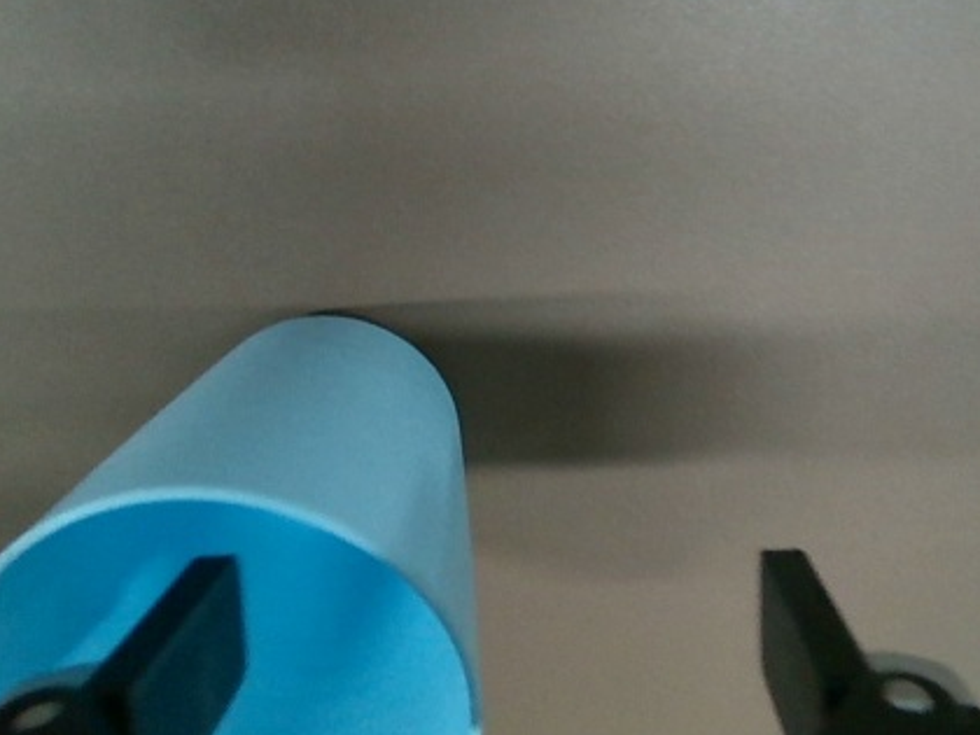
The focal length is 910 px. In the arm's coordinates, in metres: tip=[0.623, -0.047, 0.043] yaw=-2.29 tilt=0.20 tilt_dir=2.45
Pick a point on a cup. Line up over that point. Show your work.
Cup: pixel (306, 460)
Where the gripper would land: (504, 565)
Gap right in the image ≈ -0.028 m
Gap up in the image ≈ 0.031 m
Image right, in the arm's axes = (cos(yaw), sin(yaw)) = (cos(-2.29), sin(-2.29)) = (-0.659, -0.752)
Image up, in the arm's axes = (-sin(yaw), cos(yaw)) = (0.752, -0.659)
Move = gap right * image right + gap up * image up = -0.028 * (-0.659, -0.752) + 0.031 * (0.752, -0.659) = (0.042, 0.001) m
Goal = tip + move = (0.623, -0.047) + (0.042, 0.001) = (0.665, -0.046) m
Distance to move = sqrt(0.042^2 + 0.001^2) = 0.042 m
Lined up before moving (within 0.02 m)? 0.042 >= 0.02, so no
